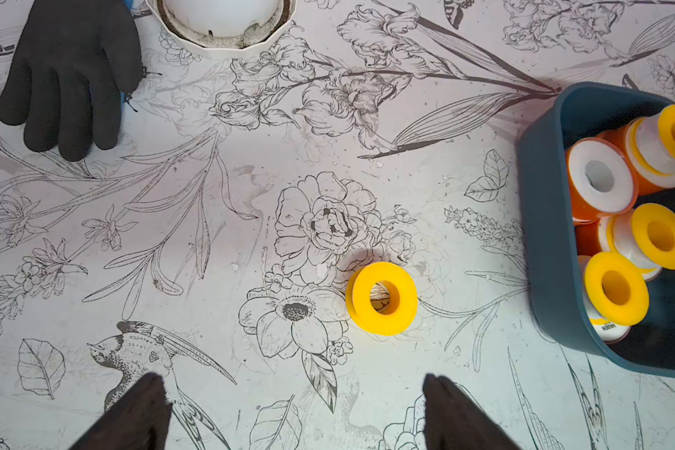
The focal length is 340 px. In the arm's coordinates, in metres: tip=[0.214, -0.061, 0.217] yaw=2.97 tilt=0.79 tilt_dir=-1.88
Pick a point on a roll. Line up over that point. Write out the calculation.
Roll: at (600, 175)
Where the gripper would land: (265, 343)
Error right in the picture ≈ 0.314 m
Error up in the picture ≈ 0.141 m
Picture right, in the arm's axes = (cos(yaw), sin(yaw)) = (cos(2.97), sin(2.97)) = (-0.985, 0.171)
Picture up, in the arm's axes = (-sin(yaw), cos(yaw)) = (-0.171, -0.985)
Move = error right · picture right + error up · picture up = 0.314 · (-0.985, 0.171) + 0.141 · (-0.171, -0.985) = (-0.333, -0.085) m
Target = tip + move = (0.214, -0.061) + (-0.333, -0.085) = (-0.119, -0.146) m
Length of the move = √((-0.333)² + (-0.085)²) = 0.344 m
Already lined up (within 0.02 m)? 0.344 ≥ 0.02, so no
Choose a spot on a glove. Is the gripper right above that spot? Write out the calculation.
Glove: at (77, 62)
Where the gripper would land: (265, 343)
Error right in the picture ≈ -0.183 m
Error up in the picture ≈ 0.232 m
Picture right, in the arm's axes = (cos(yaw), sin(yaw)) = (cos(2.97), sin(2.97)) = (-0.985, 0.171)
Picture up, in the arm's axes = (-sin(yaw), cos(yaw)) = (-0.171, -0.985)
Move = error right · picture right + error up · picture up = -0.183 · (-0.985, 0.171) + 0.232 · (-0.171, -0.985) = (0.141, -0.260) m
Target = tip + move = (0.214, -0.061) + (0.141, -0.260) = (0.355, -0.321) m
Length of the move = √(0.141² + (-0.260)²) = 0.296 m
Lined up (within 0.02 m)? 0.296 ≥ 0.02, so no
